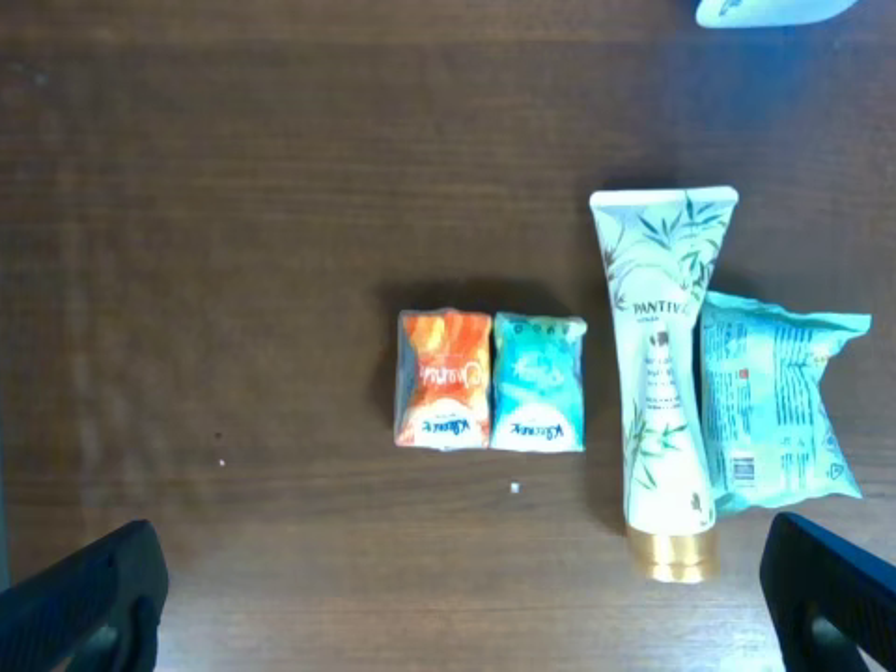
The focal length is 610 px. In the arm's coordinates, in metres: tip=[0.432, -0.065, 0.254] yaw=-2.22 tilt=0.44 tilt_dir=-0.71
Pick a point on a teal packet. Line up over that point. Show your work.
Teal packet: pixel (538, 342)
Spot straight below the gripper: (455, 391)
Offset right in the image ≈ 0.044 m
Offset up in the image ≈ 0.027 m
Image right, in the arm's axes = (cos(yaw), sin(yaw)) = (cos(-2.22), sin(-2.22)) = (-0.605, -0.797)
Image up, in the arm's axes = (-sin(yaw), cos(yaw)) = (0.797, -0.605)
Move = offset right × image right + offset up × image up = 0.044 × (-0.605, -0.797) + 0.027 × (0.797, -0.605) = (-0.005, -0.051) m
New position = tip + move = (0.432, -0.065) + (-0.005, -0.051) = (0.427, -0.116) m
Distance to move = √((-0.005)² + (-0.051)²) = 0.051 m
Lined up before moving (within 0.02 m)? 0.051 ≥ 0.02, so no
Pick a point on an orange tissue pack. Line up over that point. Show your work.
Orange tissue pack: pixel (443, 361)
Spot straight below the gripper: (455, 391)
Offset right in the image ≈ -0.006 m
Offset up in the image ≈ 0.017 m
Image right, in the arm's axes = (cos(yaw), sin(yaw)) = (cos(-2.22), sin(-2.22)) = (-0.605, -0.797)
Image up, in the arm's axes = (-sin(yaw), cos(yaw)) = (0.797, -0.605)
Move = offset right × image right + offset up × image up = -0.006 × (-0.605, -0.797) + 0.017 × (0.797, -0.605) = (0.017, -0.006) m
New position = tip + move = (0.432, -0.065) + (0.017, -0.006) = (0.449, -0.071) m
Distance to move = √(0.017² + (-0.006)²) = 0.018 m
Lined up before moving (within 0.02 m)? 0.018 < 0.02, so yes
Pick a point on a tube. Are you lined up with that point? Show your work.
Tube: pixel (659, 226)
Spot straight below the gripper: (455, 391)
Offset right in the image ≈ 0.108 m
Offset up in the image ≈ 0.088 m
Image right, in the arm's axes = (cos(yaw), sin(yaw)) = (cos(-2.22), sin(-2.22)) = (-0.605, -0.797)
Image up, in the arm's axes = (-sin(yaw), cos(yaw)) = (0.797, -0.605)
Move = offset right × image right + offset up × image up = 0.108 × (-0.605, -0.797) + 0.088 × (0.797, -0.605) = (0.005, -0.139) m
New position = tip + move = (0.432, -0.065) + (0.005, -0.139) = (0.437, -0.204) m
Distance to move = √(0.005² + (-0.139)²) = 0.139 m
Lined up (within 0.02 m)? 0.139 ≥ 0.02, so no
